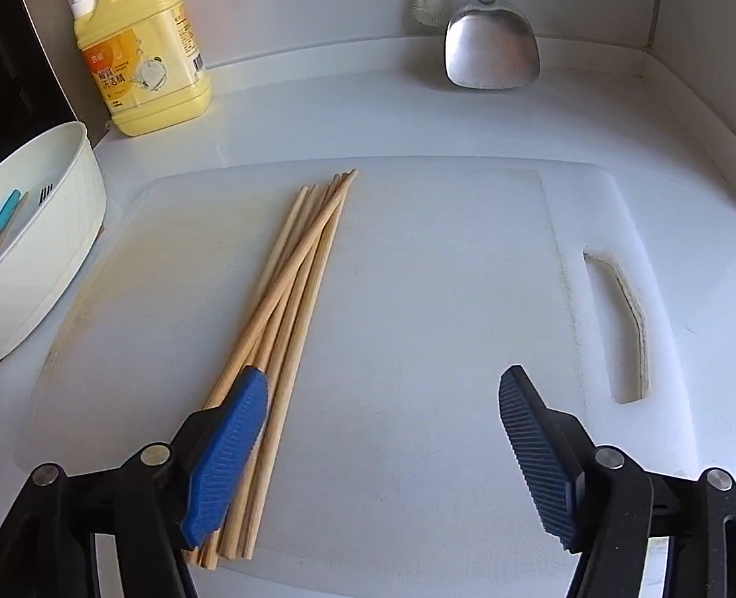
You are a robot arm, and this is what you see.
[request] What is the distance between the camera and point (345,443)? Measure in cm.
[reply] roughly 17.0 cm
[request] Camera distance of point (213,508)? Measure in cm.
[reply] roughly 7.4 cm
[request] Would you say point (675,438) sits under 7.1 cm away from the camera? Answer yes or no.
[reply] no
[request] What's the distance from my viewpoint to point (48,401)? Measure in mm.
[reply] roughly 203 mm
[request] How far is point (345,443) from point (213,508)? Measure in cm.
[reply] roughly 10.0 cm
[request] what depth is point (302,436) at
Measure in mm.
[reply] roughly 174 mm
